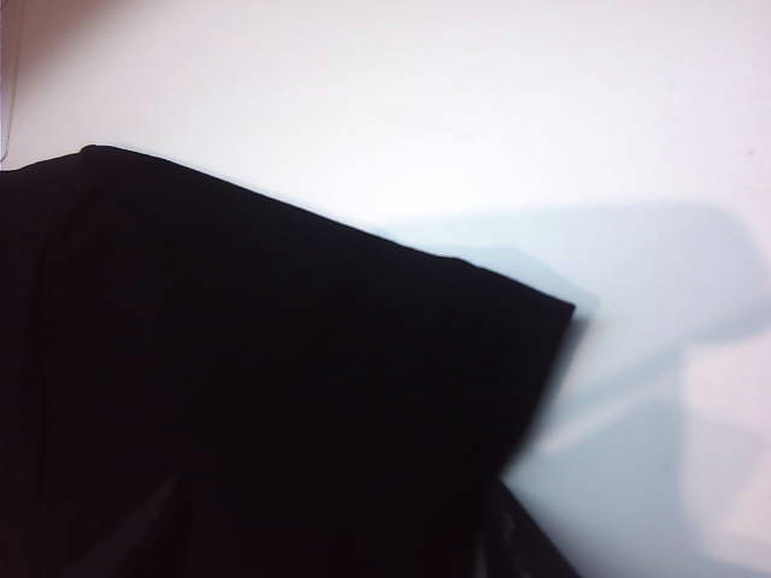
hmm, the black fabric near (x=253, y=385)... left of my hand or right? left
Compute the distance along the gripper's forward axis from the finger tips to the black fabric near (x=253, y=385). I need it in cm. ~4.3 centimeters
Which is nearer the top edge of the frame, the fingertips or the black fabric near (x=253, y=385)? the black fabric near (x=253, y=385)
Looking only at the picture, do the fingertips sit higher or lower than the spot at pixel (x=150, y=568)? higher
